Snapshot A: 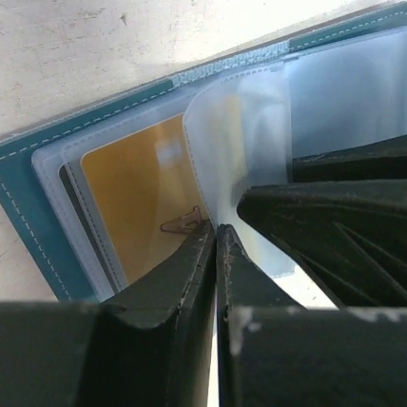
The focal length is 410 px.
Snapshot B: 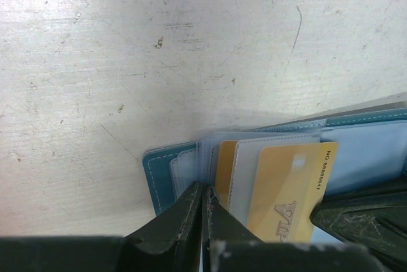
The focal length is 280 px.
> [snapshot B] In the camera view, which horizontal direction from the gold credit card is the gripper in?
left
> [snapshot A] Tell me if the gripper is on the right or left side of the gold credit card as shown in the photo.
right
